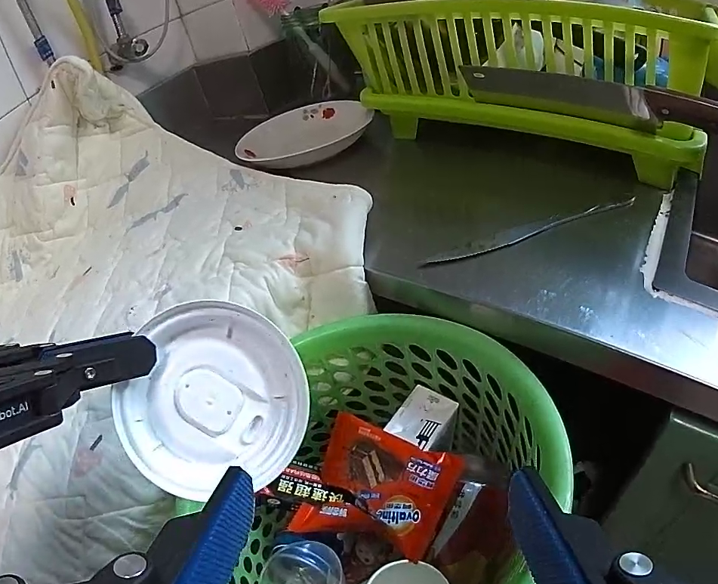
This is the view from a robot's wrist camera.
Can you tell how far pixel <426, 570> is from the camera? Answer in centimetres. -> 29.2 centimetres
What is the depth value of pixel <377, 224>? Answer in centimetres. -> 42.3 centimetres
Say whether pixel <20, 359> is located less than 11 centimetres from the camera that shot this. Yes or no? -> No
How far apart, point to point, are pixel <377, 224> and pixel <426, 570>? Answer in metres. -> 0.296 metres
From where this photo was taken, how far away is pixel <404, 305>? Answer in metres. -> 0.376 metres
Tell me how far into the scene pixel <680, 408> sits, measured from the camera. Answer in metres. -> 0.262 metres
